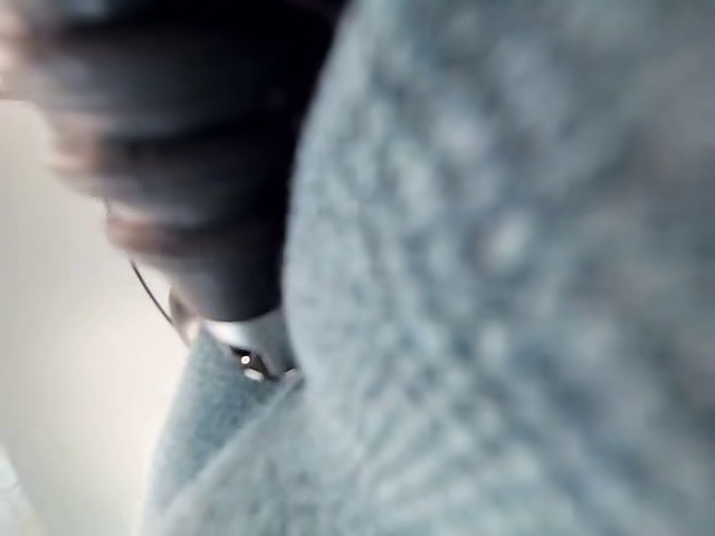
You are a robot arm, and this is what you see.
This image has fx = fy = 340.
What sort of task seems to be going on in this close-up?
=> handling cloth
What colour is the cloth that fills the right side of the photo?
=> blue-grey
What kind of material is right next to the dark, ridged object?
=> textured fabric
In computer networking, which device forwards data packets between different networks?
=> a router
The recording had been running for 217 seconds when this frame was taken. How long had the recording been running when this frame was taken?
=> 217 seconds
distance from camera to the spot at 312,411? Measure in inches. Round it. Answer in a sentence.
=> It's 3 inches away.
